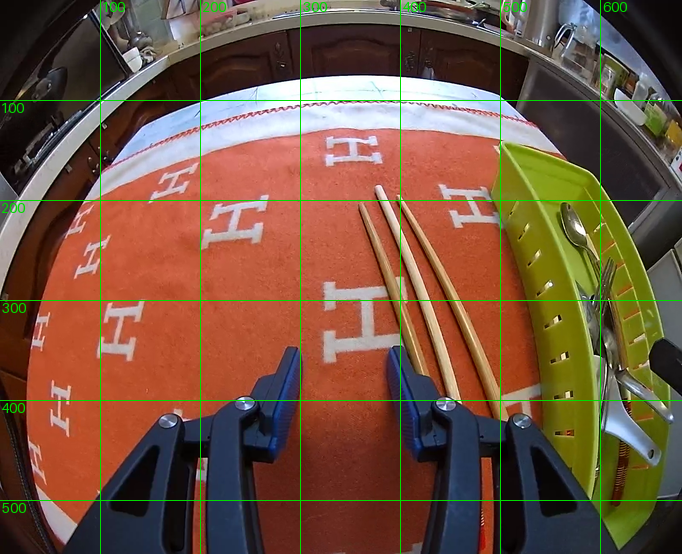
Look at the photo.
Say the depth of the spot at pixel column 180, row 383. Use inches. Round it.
5 inches.

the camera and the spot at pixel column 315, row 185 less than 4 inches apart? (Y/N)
N.

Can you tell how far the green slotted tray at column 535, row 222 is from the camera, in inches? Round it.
5 inches.

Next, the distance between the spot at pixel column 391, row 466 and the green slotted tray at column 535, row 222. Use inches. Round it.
6 inches.

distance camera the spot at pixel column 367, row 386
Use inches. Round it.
5 inches.

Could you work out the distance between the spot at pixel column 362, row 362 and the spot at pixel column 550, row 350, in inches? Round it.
4 inches.

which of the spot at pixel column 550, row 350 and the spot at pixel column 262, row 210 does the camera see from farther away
The spot at pixel column 262, row 210.

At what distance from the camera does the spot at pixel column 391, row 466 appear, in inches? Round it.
4 inches.

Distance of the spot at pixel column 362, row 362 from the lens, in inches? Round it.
5 inches.

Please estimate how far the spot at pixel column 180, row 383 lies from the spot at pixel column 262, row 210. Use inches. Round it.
5 inches.

